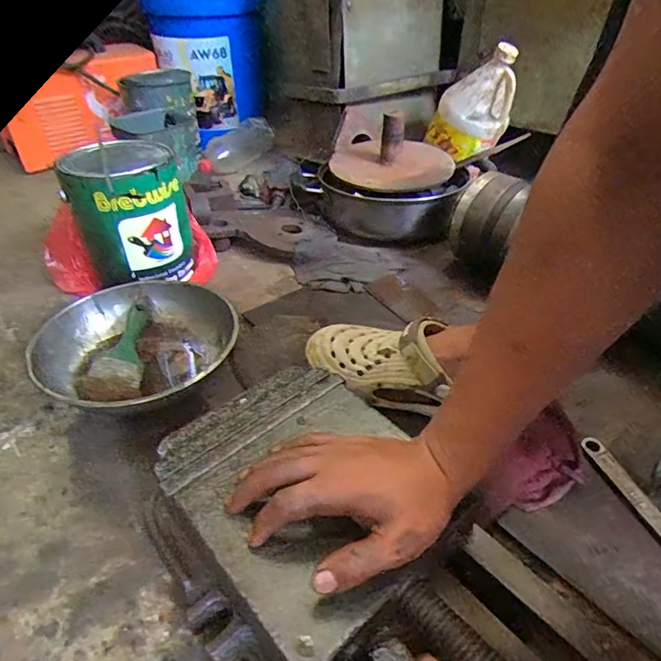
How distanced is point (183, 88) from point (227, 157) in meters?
0.30

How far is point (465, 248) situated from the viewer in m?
0.75

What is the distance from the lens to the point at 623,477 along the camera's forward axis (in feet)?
1.58

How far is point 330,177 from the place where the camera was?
2.936ft

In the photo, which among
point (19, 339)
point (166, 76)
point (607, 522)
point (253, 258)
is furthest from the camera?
point (166, 76)

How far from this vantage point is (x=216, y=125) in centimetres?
144.1

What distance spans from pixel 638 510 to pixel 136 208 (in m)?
0.73

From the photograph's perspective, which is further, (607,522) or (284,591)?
(607,522)

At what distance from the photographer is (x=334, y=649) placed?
0.897 ft

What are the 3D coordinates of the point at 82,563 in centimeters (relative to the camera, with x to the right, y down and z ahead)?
(-23.2, 21.8, 43.8)

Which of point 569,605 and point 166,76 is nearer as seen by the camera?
point 569,605

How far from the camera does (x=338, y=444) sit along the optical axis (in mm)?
347

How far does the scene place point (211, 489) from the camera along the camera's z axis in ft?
1.17

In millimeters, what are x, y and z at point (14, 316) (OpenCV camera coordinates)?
(-522, -23, 775)

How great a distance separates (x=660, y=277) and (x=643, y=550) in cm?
30.5

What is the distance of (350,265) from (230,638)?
1.988 ft

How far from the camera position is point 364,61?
0.94 m

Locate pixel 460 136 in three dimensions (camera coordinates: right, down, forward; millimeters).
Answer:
(269, -403, 973)

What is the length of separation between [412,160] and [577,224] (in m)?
0.70

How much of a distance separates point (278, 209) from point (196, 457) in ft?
2.46

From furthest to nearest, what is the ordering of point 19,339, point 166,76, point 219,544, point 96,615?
point 166,76
point 19,339
point 96,615
point 219,544

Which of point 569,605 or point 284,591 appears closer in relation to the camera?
point 284,591

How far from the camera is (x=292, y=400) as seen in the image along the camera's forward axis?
1.405 feet
